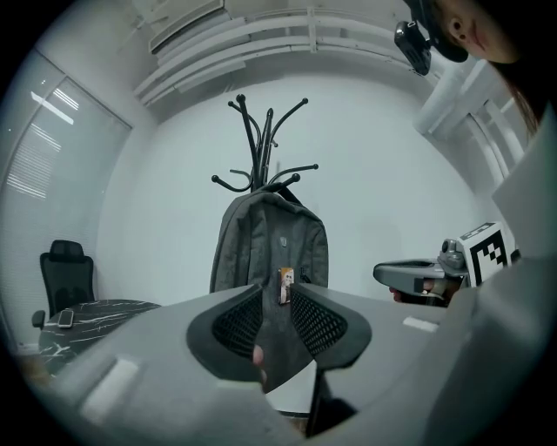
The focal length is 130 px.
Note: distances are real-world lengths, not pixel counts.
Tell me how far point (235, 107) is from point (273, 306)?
0.64 m

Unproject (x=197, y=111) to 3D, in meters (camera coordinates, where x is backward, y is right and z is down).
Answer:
(-1.027, -0.872, -1.191)

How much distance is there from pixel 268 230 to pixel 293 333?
0.786 feet

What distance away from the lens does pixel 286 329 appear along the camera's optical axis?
0.742 ft

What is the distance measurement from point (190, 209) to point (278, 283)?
0.75 m

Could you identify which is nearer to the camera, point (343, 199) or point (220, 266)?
point (220, 266)

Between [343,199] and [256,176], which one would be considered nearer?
[256,176]

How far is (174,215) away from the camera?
0.74 m

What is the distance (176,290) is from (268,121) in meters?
1.01

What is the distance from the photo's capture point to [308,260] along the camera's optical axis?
0.34 m

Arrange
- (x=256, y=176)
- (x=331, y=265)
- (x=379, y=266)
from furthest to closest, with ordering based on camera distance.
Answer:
(x=331, y=265) > (x=256, y=176) > (x=379, y=266)

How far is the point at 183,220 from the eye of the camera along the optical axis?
0.71 m

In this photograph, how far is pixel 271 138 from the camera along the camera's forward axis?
42.7 centimetres

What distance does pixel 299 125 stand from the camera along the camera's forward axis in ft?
2.39

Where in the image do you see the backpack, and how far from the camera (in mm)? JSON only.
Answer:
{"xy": [266, 247], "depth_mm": 244}

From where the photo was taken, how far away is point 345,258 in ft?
1.73

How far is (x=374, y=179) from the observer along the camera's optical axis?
1.894 feet

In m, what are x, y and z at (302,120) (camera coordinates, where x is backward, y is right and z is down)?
(-0.734, 0.160, -0.666)
